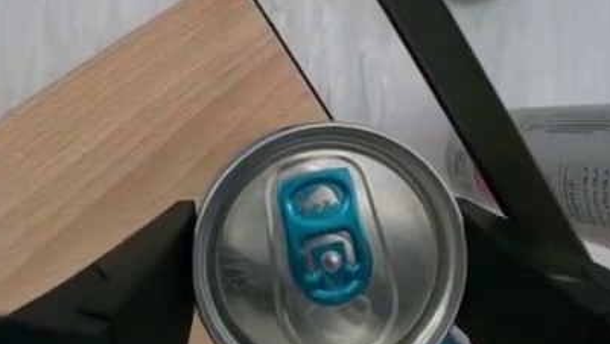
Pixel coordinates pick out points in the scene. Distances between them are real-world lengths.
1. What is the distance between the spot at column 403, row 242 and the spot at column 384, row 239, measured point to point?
4 mm.
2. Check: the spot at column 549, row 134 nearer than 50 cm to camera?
Yes.
